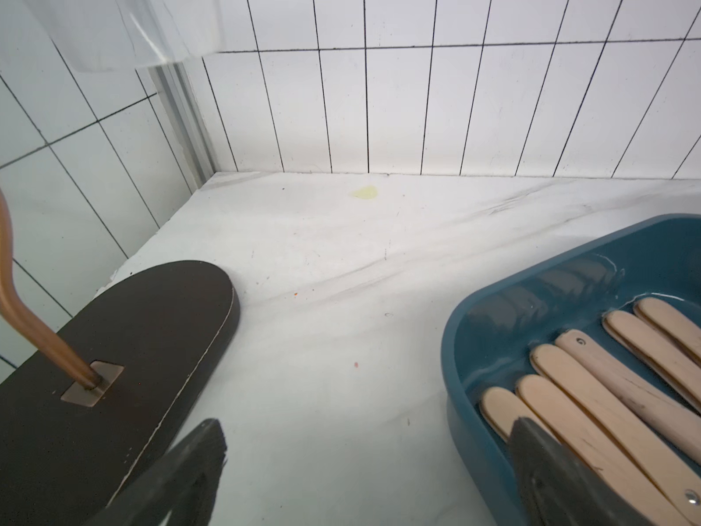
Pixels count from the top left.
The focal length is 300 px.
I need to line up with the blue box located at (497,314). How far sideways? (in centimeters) right by 7.6
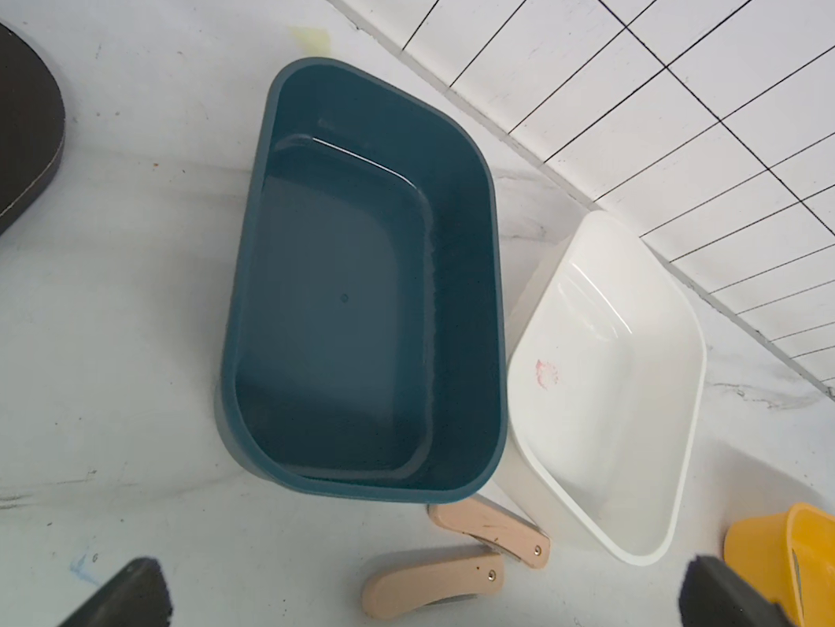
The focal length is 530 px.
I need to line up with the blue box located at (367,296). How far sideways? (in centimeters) left by 3.0
